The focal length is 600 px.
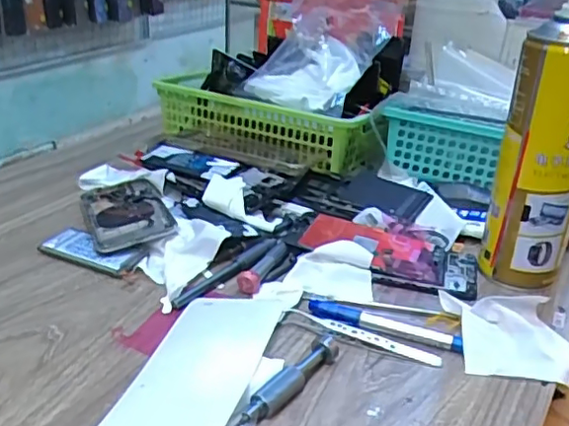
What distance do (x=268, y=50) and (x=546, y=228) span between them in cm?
50.2

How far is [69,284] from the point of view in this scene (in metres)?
0.478

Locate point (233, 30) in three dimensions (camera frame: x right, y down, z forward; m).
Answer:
(-0.079, -0.285, 0.940)

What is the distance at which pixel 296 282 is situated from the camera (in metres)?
0.481

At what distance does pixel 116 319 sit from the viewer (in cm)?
44.1

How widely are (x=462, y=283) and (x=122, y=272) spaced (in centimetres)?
27.7

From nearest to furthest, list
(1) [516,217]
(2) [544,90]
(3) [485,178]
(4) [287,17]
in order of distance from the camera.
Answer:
1. (2) [544,90]
2. (1) [516,217]
3. (3) [485,178]
4. (4) [287,17]

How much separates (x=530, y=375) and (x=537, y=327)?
0.052 m

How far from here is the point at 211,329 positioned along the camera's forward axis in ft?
1.384

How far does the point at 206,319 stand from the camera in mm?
434

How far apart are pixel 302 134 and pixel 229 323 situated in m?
0.296

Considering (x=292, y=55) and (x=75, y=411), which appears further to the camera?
(x=292, y=55)

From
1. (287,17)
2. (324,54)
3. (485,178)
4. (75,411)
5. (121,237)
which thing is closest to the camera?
(75,411)

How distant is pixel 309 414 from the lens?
14.34 inches

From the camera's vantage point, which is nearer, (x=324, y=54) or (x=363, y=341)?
(x=363, y=341)

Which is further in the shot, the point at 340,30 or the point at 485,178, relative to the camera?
the point at 340,30

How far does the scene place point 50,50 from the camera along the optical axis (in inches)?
103.01

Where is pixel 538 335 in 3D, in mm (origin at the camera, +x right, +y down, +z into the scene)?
(181, 88, 430)

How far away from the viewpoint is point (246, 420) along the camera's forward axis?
13.68 inches

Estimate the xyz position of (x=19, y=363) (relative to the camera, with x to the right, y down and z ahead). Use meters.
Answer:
(-0.174, 0.099, 0.397)

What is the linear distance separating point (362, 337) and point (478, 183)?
26.1 cm

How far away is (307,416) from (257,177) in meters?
0.283

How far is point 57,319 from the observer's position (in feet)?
1.440
